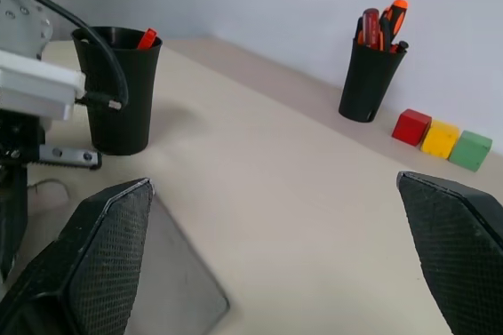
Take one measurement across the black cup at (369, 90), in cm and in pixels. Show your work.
Actual span ≈ 11.2 cm
Edge pixels: (362, 122), (379, 50)
Apparent span = sqrt((379 - 362)^2 + (122 - 50)^2) = 74 px
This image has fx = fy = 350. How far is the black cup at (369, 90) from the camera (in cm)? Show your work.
Distance = focal length * actual span / apparent span = 350 * 11.2 / 74 = 53.0 cm
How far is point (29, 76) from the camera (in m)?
0.178
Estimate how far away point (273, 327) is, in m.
0.222
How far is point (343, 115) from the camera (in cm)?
57.1
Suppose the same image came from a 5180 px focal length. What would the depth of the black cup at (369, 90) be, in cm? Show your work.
Distance = focal length * actual span / apparent span = 5180 * 11.2 / 74 = 784.0 cm
